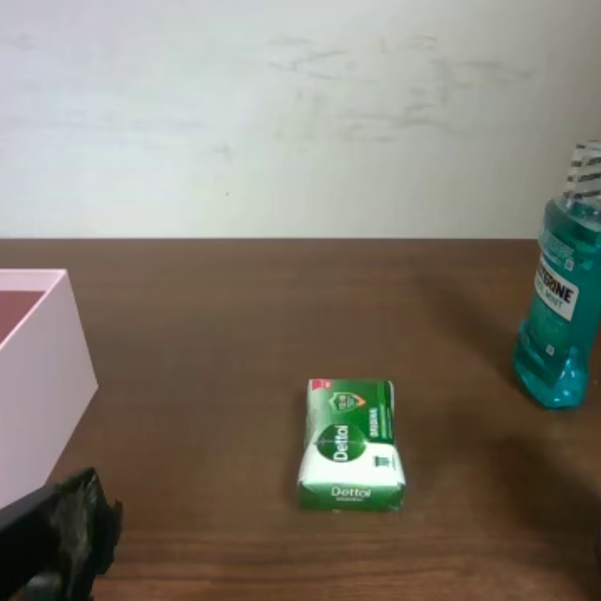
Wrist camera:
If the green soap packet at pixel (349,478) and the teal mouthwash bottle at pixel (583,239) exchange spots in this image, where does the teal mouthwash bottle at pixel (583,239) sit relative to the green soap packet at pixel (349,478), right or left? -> left
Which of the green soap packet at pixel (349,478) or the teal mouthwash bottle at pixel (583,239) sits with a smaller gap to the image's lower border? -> the green soap packet
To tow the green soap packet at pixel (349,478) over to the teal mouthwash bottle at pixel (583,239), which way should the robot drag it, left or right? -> right
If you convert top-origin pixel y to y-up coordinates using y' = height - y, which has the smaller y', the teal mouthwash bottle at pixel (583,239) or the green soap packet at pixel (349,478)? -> the green soap packet
